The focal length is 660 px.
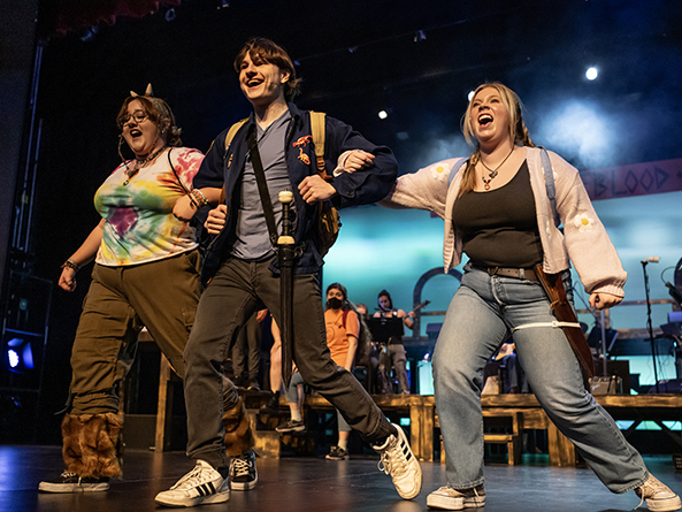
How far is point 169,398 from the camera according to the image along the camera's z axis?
6.80 metres

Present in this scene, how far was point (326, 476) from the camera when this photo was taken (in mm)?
3866

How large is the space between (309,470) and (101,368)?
209cm

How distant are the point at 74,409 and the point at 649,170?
1116 centimetres

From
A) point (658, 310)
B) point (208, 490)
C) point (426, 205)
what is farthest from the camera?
point (658, 310)

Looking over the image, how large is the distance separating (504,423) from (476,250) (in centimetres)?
544

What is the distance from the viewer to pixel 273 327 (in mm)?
8850

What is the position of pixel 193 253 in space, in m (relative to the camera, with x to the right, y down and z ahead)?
(-0.66, -0.01, 2.96)

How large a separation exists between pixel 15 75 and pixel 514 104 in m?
6.42

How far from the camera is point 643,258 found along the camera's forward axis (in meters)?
11.5

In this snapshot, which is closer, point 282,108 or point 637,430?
point 282,108

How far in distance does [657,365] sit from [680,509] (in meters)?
9.45

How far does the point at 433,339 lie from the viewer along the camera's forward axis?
1218 centimetres

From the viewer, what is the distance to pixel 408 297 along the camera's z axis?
13.3 m

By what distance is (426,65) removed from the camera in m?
10.3

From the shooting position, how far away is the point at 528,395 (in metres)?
6.03

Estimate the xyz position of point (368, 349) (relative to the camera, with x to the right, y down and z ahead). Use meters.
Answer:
(0.34, 1.15, 8.17)

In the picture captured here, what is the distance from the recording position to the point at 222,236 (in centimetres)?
255

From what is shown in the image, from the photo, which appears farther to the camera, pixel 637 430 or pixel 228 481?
pixel 637 430

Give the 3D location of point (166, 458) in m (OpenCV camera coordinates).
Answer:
(-1.41, 1.64, 5.28)

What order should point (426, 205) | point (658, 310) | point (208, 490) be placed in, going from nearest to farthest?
1. point (208, 490)
2. point (426, 205)
3. point (658, 310)

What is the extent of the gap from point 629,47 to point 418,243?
5081 mm

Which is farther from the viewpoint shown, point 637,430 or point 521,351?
point 637,430
